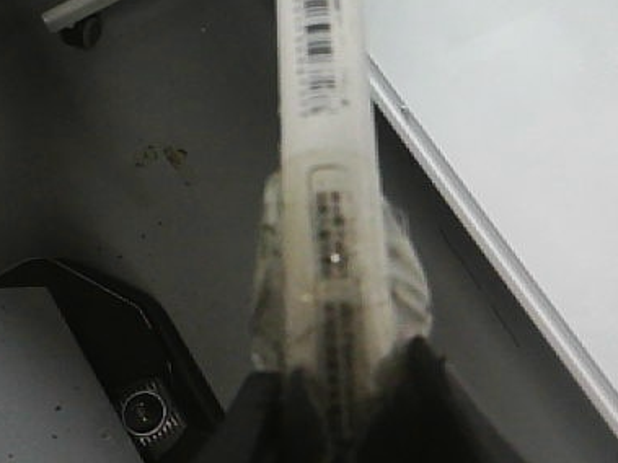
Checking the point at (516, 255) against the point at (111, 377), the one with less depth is the point at (516, 255).
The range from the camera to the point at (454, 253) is 113.1 centimeters.
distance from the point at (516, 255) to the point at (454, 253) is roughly 68.1 centimeters
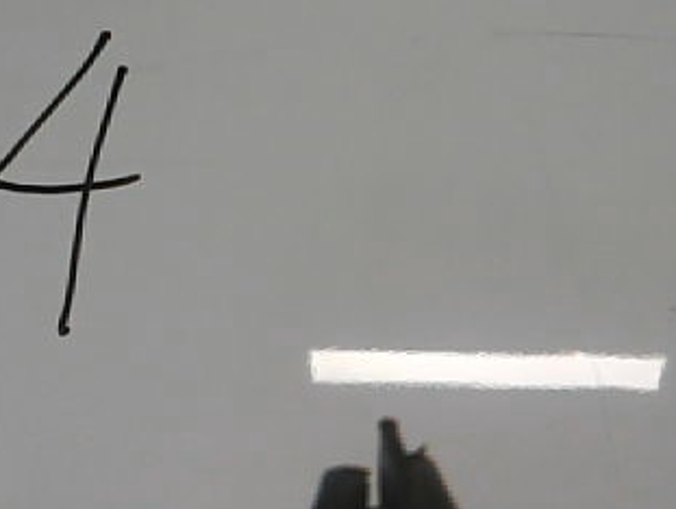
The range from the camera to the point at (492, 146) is 37.7 centimeters.
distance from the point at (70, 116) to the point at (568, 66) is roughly 18.0 centimeters
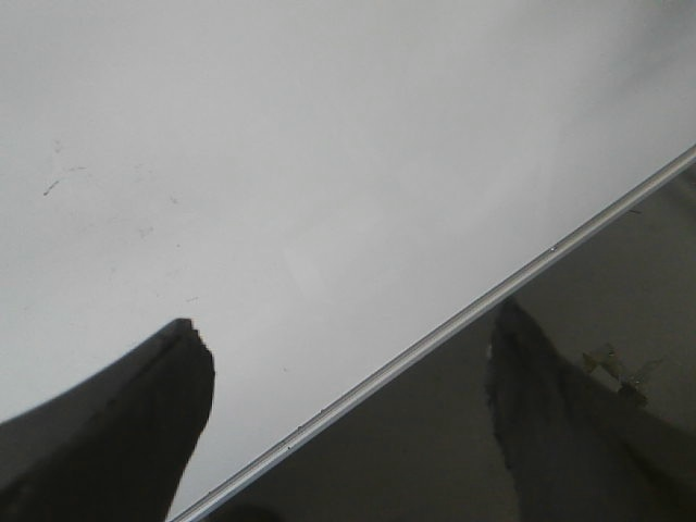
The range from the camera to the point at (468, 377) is 109.0 centimeters.
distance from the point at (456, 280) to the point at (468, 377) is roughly 71.4 centimeters
